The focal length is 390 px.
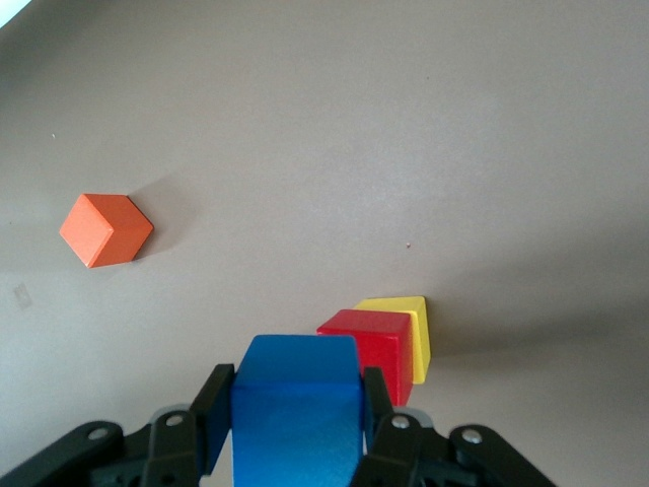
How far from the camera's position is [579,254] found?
0.264 meters

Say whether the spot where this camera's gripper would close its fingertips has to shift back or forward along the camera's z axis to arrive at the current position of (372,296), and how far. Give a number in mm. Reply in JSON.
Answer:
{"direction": "forward", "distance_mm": 153}

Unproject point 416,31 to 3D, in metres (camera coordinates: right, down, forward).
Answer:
(0.066, -0.157, 0.287)

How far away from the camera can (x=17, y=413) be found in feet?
1.621

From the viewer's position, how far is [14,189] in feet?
1.493

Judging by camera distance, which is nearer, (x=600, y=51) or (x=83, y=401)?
(x=600, y=51)

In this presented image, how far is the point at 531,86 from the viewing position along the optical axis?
10.43 inches

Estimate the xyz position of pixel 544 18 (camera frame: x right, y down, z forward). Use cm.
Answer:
(14.5, -15.1, 25.9)

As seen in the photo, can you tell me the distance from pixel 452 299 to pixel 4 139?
1.715ft

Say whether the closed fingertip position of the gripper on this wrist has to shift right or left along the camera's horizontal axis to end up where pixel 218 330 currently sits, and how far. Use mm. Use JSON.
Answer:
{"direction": "left", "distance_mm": 92}

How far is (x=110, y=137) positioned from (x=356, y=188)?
26.6 centimetres

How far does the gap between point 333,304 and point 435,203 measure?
11.7 centimetres

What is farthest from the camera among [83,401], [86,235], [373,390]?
[83,401]

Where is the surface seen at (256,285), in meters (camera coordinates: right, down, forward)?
(-0.064, 0.036, 0.354)

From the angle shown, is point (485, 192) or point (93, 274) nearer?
point (485, 192)

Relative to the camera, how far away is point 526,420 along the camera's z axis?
0.936 feet

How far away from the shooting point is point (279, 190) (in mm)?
337

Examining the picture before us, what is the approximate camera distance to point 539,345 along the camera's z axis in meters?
0.278

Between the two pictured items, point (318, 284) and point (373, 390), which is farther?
point (318, 284)

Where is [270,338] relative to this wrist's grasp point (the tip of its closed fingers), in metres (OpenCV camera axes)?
(-0.017, -0.014, 0.027)

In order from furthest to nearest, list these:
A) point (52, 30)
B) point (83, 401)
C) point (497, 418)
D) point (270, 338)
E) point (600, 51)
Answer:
point (83, 401), point (52, 30), point (497, 418), point (600, 51), point (270, 338)

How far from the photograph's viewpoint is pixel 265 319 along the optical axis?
354 millimetres

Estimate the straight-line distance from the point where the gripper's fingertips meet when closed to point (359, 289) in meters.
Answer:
0.163

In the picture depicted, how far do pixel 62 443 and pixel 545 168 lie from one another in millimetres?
293

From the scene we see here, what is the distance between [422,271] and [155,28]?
1.083 ft

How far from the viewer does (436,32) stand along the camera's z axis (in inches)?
11.11
